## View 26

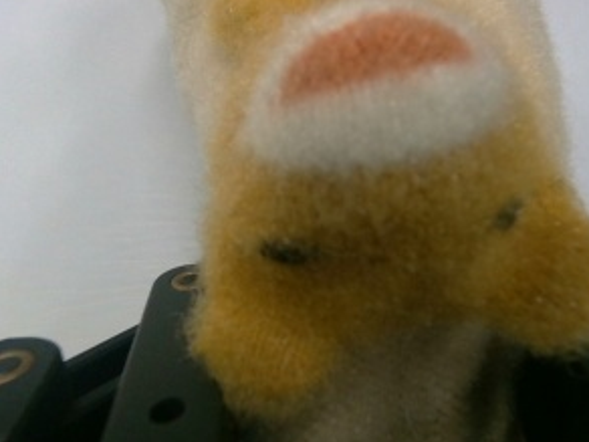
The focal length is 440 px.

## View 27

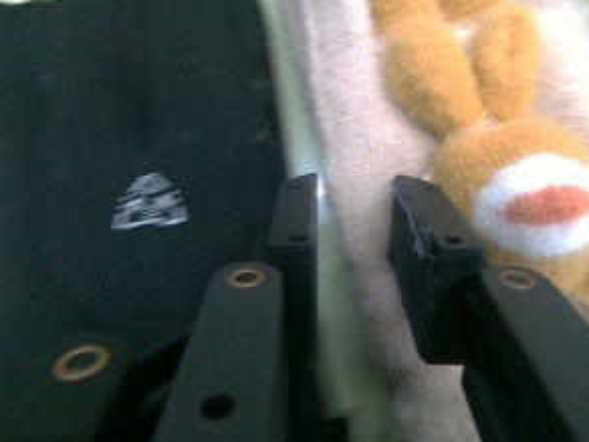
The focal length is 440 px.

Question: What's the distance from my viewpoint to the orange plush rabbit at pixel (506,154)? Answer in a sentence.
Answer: The camera is 3.4 in from the orange plush rabbit at pixel (506,154).

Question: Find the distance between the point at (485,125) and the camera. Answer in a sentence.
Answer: It's about 3.6 in away.

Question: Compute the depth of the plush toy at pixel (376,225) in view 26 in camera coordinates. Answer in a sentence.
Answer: It's roughly 2.0 in from the lens.

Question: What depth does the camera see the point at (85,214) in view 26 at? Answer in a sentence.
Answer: Its depth is about 5.4 in.

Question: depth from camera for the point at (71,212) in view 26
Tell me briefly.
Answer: Estimated at 5.4 in.

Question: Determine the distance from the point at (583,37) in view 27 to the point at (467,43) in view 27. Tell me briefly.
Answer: Just about 1.1 in.

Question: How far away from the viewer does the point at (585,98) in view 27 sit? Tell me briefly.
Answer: 3.7 in, roughly.

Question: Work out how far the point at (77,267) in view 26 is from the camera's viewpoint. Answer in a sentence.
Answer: I'd say 5.2 in.

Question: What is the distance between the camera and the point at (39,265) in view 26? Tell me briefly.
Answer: Roughly 5.2 in from the viewpoint.

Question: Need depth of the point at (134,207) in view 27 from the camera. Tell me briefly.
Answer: About 4.4 in from the camera.

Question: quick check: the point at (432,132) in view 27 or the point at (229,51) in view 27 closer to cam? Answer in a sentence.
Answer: It's the point at (432,132) in view 27.

